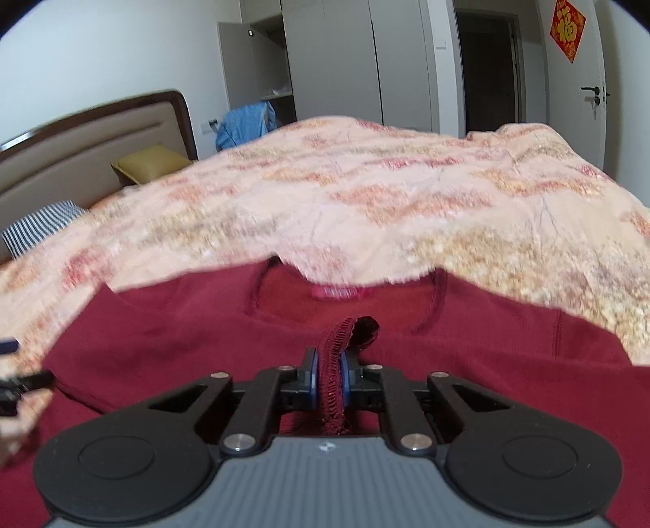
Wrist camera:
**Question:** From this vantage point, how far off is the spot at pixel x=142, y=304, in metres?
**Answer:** 0.281 metres

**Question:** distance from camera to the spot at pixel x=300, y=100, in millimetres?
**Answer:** 2391 millimetres

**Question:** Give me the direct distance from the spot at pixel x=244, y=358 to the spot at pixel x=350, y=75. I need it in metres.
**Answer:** 2.660 metres

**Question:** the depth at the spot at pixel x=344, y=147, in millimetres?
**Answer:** 1003 millimetres

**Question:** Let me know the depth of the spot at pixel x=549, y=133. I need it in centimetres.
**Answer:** 72.2 centimetres

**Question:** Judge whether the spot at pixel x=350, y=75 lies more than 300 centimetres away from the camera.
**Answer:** No

